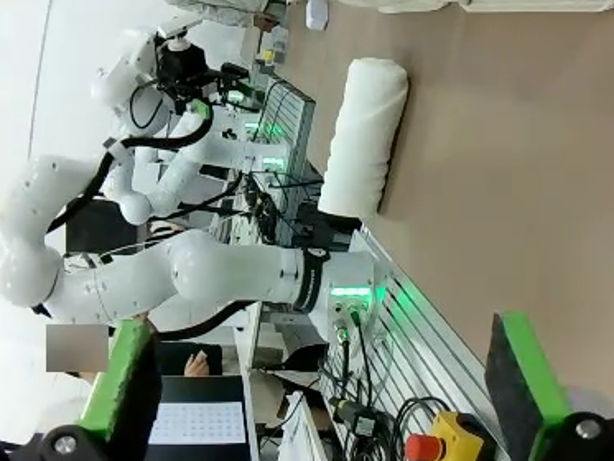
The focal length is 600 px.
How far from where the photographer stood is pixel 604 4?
384 millimetres

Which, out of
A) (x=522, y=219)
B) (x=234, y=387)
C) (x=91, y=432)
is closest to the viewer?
(x=91, y=432)

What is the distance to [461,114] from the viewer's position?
0.618 meters

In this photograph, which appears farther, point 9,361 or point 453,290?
point 9,361

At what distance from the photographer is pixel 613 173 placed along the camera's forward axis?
1.266 feet

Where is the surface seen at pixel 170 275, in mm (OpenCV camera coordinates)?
(-243, 82, 1052)

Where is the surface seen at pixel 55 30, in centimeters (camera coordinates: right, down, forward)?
(-215.3, -165.5, 459.1)

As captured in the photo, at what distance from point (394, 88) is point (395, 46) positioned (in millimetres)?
135

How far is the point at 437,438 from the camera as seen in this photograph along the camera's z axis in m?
0.727

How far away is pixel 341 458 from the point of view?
3.850 feet

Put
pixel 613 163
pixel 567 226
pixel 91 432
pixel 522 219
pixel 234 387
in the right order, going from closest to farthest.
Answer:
pixel 91 432
pixel 613 163
pixel 567 226
pixel 522 219
pixel 234 387

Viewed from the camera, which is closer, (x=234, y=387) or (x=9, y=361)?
(x=234, y=387)

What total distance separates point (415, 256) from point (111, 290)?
1.885ft

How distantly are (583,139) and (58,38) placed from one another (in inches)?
198.79

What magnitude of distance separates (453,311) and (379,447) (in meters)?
0.512

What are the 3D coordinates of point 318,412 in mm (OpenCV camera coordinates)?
(24, 417, 1336)

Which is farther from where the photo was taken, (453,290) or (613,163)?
(453,290)

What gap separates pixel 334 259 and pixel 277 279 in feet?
0.392

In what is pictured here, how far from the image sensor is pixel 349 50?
1062 mm

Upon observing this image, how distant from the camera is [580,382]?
39.3cm

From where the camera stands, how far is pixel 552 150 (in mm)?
460

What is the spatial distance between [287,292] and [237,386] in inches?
18.40

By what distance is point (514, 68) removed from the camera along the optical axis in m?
0.529
